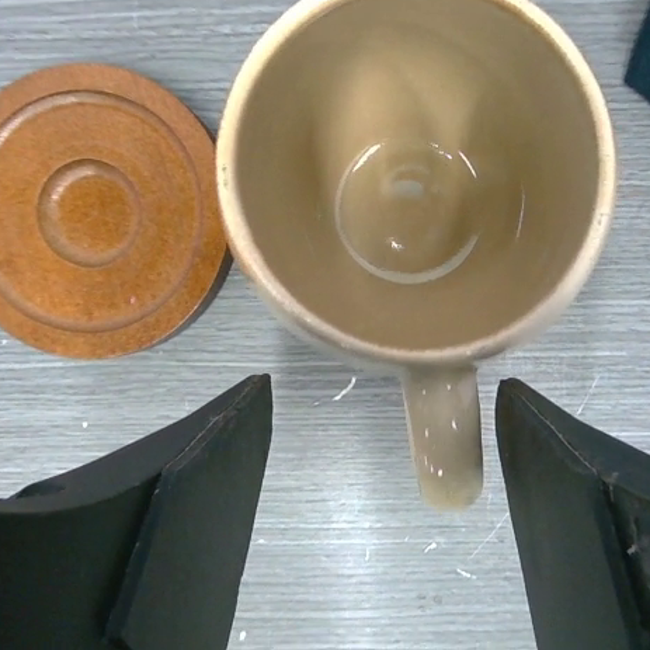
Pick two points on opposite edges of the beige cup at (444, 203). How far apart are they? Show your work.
True span ≈ 8.6 cm
Opposite edges: (290, 11), (543, 326)
Span in the image = sqrt((543 - 290)^2 + (326 - 11)^2) = 404 px
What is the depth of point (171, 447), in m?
0.094
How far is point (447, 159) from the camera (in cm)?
19.1
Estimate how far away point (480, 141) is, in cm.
17.3
